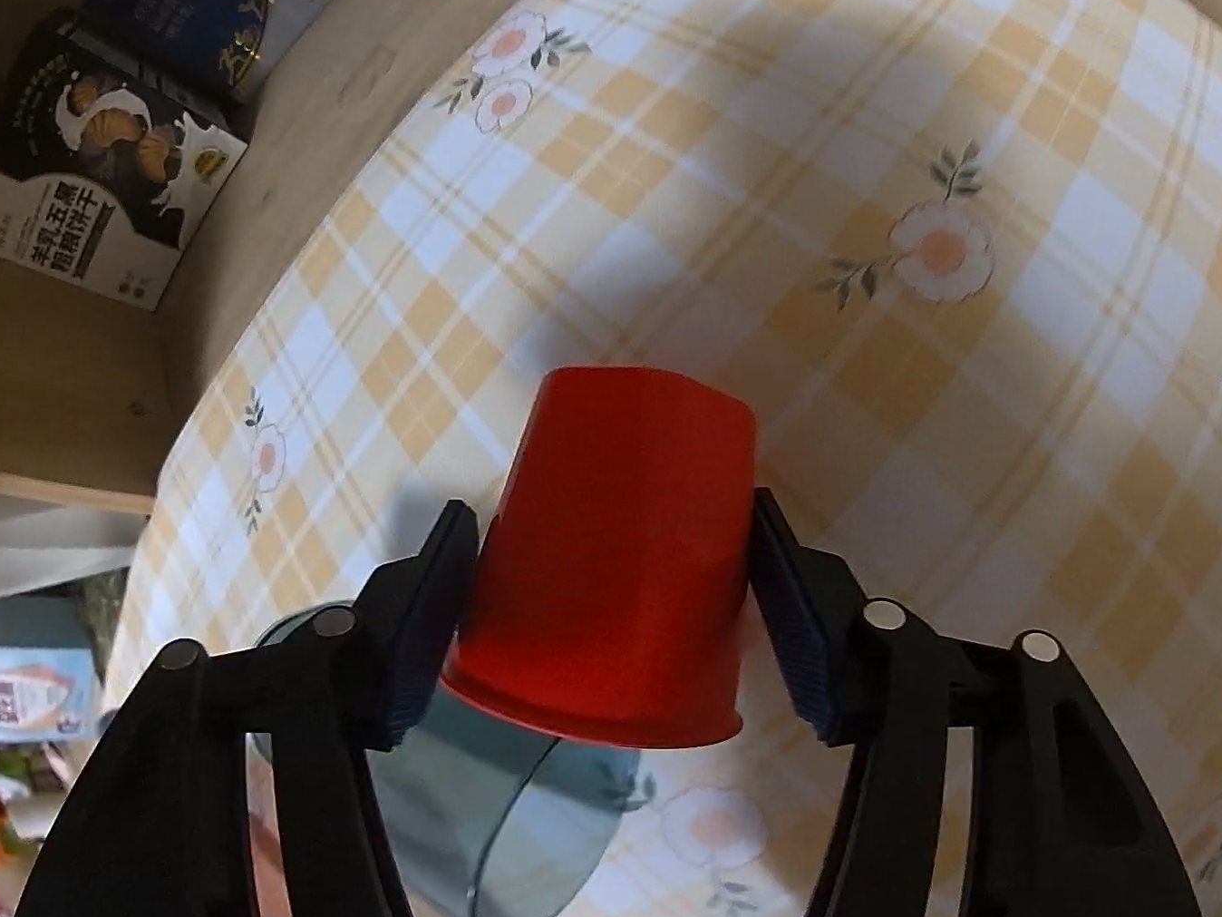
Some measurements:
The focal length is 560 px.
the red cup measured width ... 0.048 meters
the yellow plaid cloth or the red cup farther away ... the yellow plaid cloth
